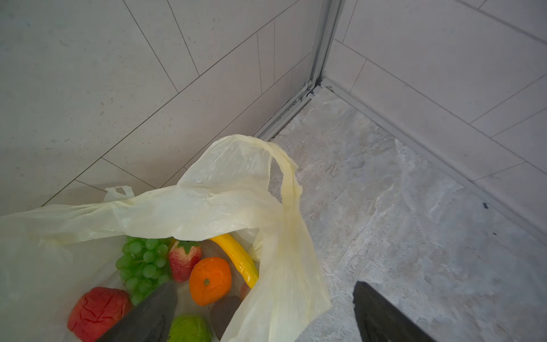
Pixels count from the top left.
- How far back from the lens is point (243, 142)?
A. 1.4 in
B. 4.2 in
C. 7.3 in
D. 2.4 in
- C
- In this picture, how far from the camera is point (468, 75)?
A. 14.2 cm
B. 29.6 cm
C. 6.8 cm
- B
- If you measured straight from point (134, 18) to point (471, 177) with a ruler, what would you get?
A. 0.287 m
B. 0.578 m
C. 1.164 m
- B
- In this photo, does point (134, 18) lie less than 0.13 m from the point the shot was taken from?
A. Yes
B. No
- B
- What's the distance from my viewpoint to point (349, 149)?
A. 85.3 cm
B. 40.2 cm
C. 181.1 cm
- B
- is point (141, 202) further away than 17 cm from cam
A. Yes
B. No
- A
